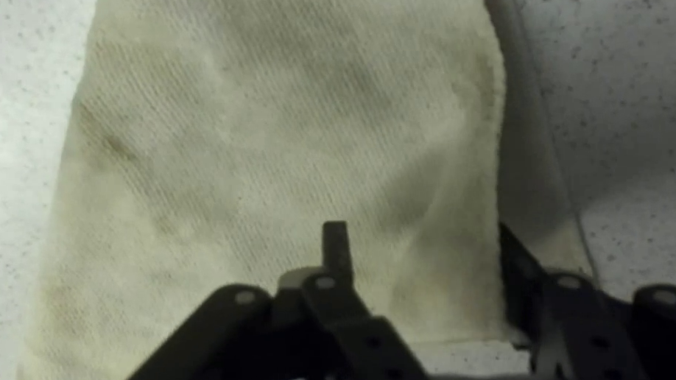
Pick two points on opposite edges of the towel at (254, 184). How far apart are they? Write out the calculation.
Physical size ≈ 15.9 cm
Edges: (57, 184), (495, 184)
Size in pixels = 495 - 57 = 438 px
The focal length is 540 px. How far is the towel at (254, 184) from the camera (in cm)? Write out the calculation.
Depth = focal length * physical size / size in pixels = 540 * 15.9 / 438 = 19.6 cm
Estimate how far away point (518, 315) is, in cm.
14.2
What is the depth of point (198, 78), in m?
0.183
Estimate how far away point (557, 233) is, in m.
0.197
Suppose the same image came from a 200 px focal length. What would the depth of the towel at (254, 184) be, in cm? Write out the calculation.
Depth = focal length * physical size / size in pixels = 200 * 15.9 / 438 = 7.3 cm
